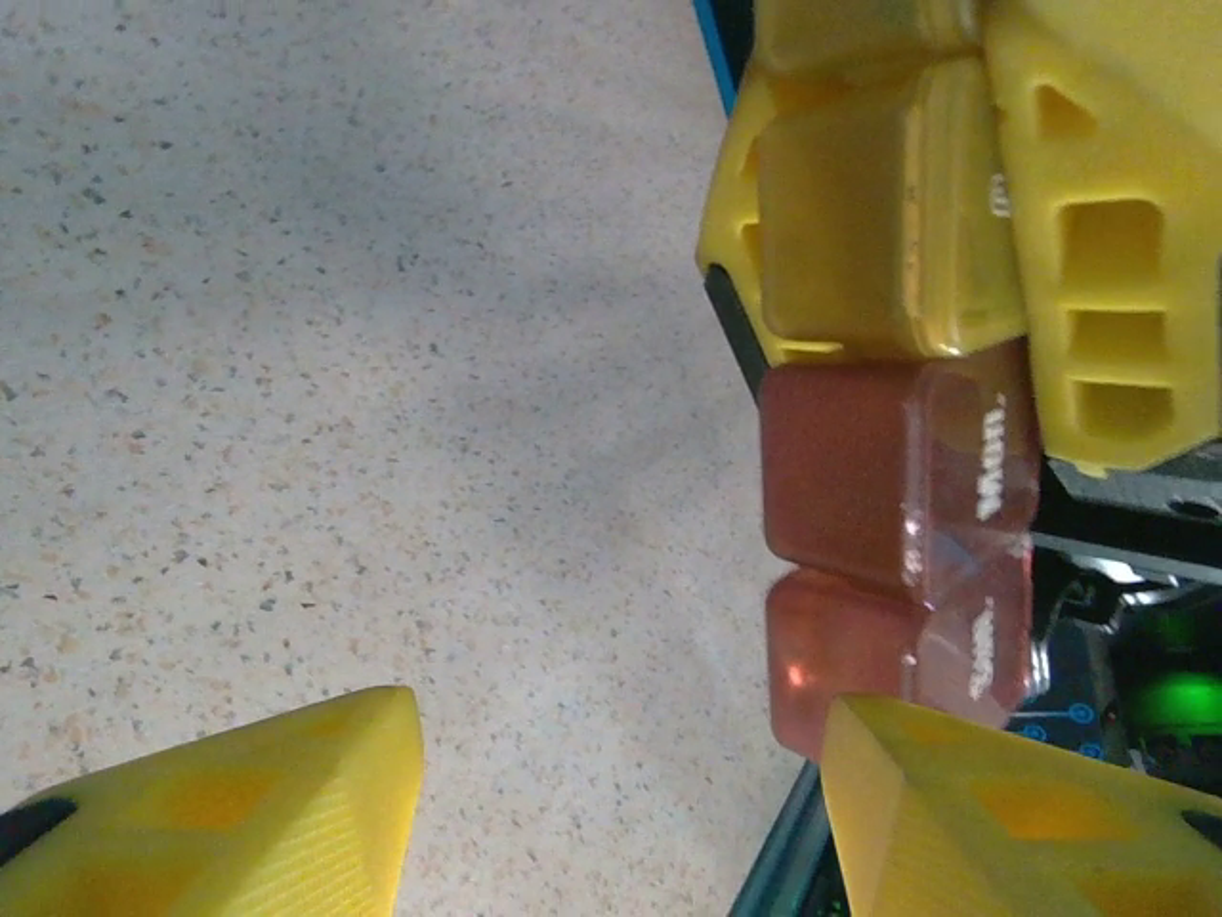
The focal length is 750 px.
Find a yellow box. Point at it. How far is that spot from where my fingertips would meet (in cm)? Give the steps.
Where the fingertips would meet: at (621, 730), depth ≈ 9.3 cm
Yellow box: at (884, 214), depth ≈ 7.5 cm
Ahead = object depth − fingertip depth = 7.5 − 9.3 = -1.8 cm
Right of the fingertips ≈ 2.7 cm
Down from the fingertips ≈ -5.9 cm
Total distance = √(ahead² + right² + down²) = √((-1.8)² + 2.7² + (-5.9)²) = 6.7 cm
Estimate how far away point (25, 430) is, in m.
0.17
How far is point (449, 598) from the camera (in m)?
0.25
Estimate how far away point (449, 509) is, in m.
0.26
